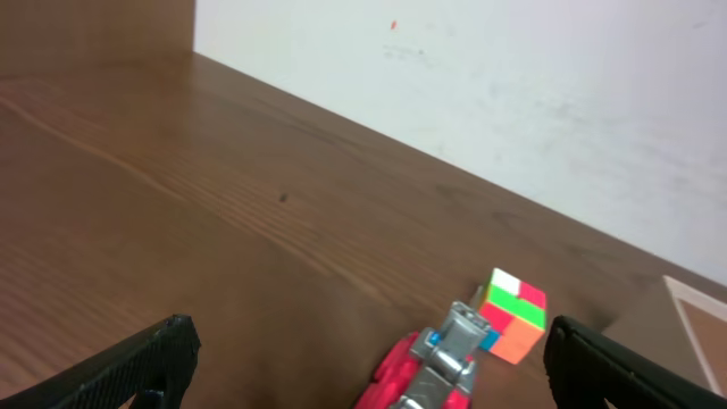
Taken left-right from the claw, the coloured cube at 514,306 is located 12.2 cm right.
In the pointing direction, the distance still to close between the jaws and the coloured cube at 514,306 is 16.4 cm.
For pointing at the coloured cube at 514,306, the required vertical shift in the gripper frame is down.
